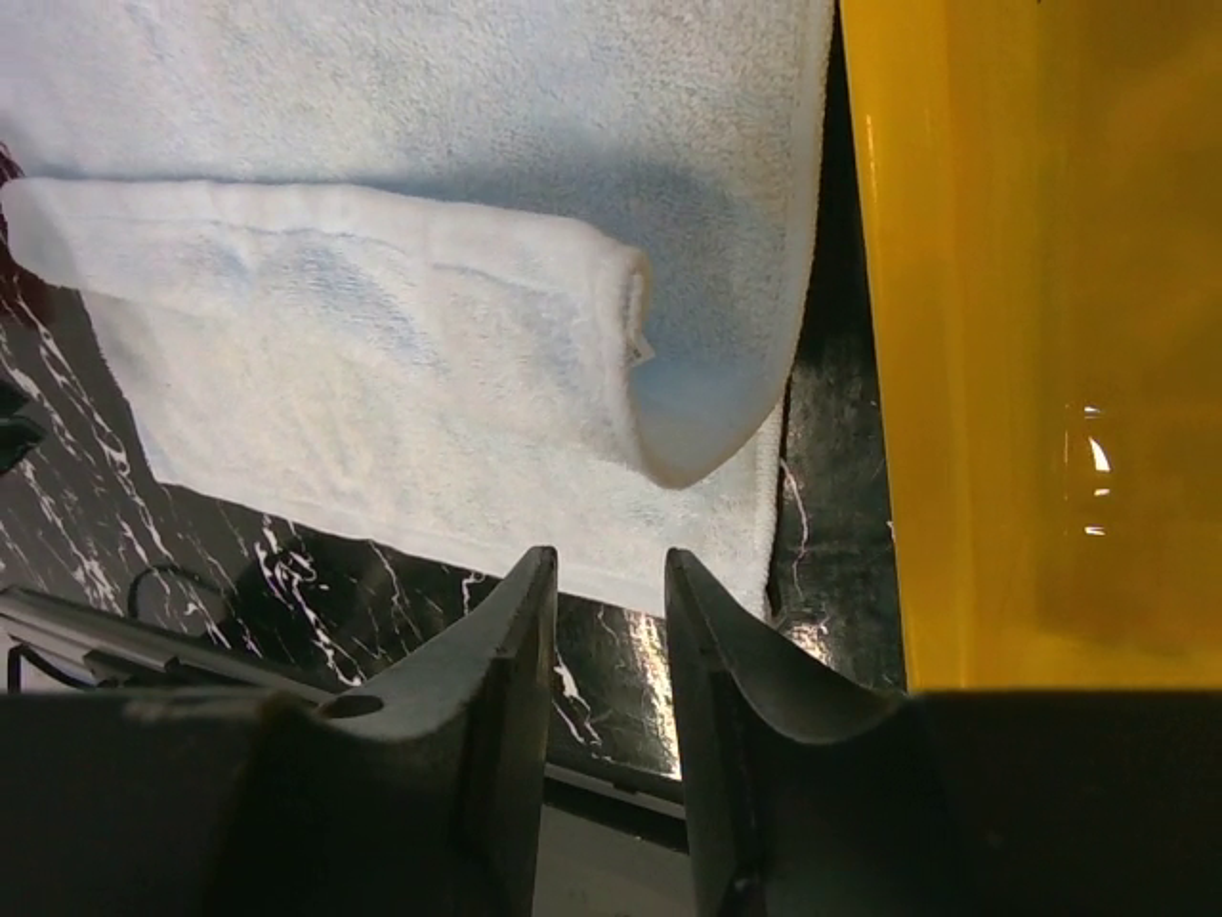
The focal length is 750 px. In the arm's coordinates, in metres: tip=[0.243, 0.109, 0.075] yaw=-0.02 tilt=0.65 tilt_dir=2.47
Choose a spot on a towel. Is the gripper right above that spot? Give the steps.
Towel: at (350, 228)
Where the gripper would land: (716, 460)
Gap right in the image ~ -0.121 m
Gap up in the image ~ 0.046 m
Image right, in the arm's axes = (cos(yaw), sin(yaw)) = (cos(-0.02), sin(-0.02)) = (1.000, -0.020)
Image up, in the arm's axes = (-sin(yaw), cos(yaw)) = (0.020, 1.000)
Move = gap right * image right + gap up * image up = -0.121 * (1.000, -0.020) + 0.046 * (0.020, 1.000) = (-0.120, 0.048) m
Goal = tip + move = (0.243, 0.109) + (-0.120, 0.048) = (0.123, 0.157) m
Length of the move = sqrt((-0.120)**2 + 0.048**2) = 0.129 m
Lined up (within 0.02 m)? 0.129 >= 0.02, so no
